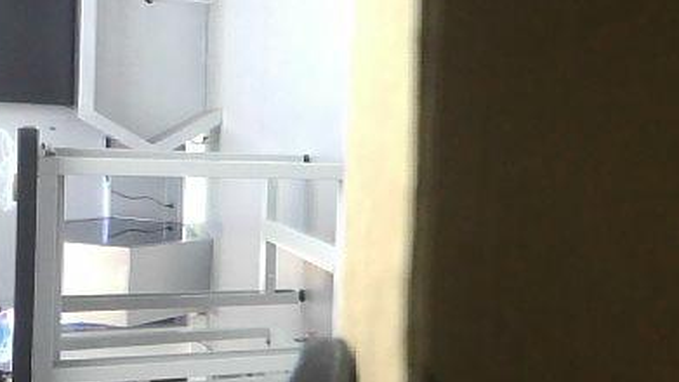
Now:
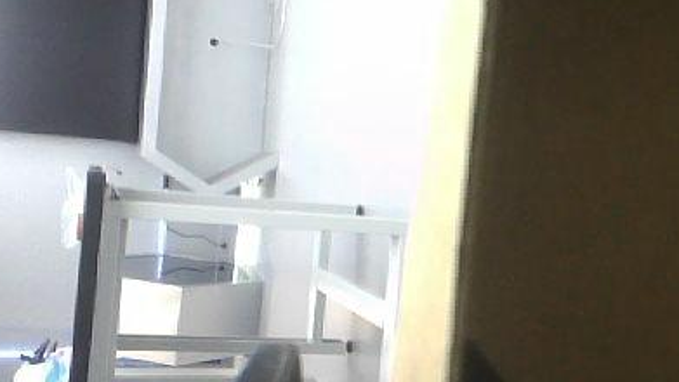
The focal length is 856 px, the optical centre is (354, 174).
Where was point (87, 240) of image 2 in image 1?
[23, 200]
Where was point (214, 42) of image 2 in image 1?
[149, 0]
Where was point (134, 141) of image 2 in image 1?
[71, 103]
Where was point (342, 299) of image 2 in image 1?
[293, 248]
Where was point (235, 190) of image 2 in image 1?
[179, 147]
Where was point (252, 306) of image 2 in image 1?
[203, 262]
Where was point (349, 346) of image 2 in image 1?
[302, 295]
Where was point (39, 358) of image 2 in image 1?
out of view
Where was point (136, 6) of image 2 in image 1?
out of view
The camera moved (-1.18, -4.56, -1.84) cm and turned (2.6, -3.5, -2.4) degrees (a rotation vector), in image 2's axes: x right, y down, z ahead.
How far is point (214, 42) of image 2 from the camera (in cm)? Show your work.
Same point in image 1: (149, 0)
Lens distortion: small
With the camera's turn undone = (149, 0) rotated by (-2.6, 3.5, 2.4) degrees = (211, 35)
Parallax in y = 35 - 42 = -7 px, too small to triangulate
Depth ≈ 581.4 cm
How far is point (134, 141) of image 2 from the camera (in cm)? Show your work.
Same point in image 1: (71, 103)
Lens distortion: small
With the camera's turn undone = (71, 103) rotated by (-2.6, 3.5, 2.4) degrees = (131, 132)
Parallax in y = 132 - 141 = -9 px, too small to triangulate
Depth ≈ 585.7 cm
